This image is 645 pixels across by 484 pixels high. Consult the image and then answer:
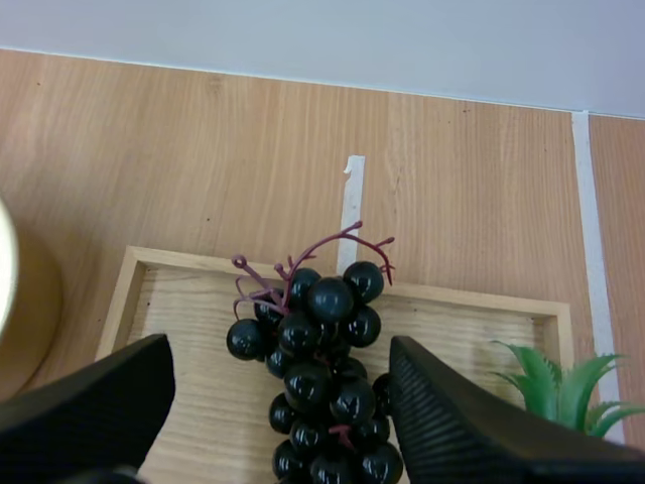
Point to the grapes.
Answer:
(324, 383)

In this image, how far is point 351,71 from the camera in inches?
11.07

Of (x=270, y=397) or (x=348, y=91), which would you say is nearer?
(x=270, y=397)

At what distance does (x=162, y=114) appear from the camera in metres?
0.284

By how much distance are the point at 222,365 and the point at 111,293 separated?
8.7 centimetres

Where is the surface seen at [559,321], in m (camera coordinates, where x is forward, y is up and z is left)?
(0.221, -0.043, -0.134)

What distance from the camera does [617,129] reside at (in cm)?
28.7

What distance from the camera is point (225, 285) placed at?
9.38 inches

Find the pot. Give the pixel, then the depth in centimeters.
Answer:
[26,324], 20.0 centimeters

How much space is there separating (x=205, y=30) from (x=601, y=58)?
0.257 metres

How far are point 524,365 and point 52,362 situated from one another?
0.856 feet

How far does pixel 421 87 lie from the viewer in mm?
287

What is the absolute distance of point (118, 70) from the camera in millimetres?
295

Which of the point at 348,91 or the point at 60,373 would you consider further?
the point at 348,91

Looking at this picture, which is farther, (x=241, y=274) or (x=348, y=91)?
(x=348, y=91)

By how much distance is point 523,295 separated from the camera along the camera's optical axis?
24.9 cm

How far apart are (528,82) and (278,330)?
0.792 ft

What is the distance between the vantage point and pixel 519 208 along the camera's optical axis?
0.268m

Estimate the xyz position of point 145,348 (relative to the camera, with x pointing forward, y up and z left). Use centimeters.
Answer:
(10.1, -2.7, 4.7)
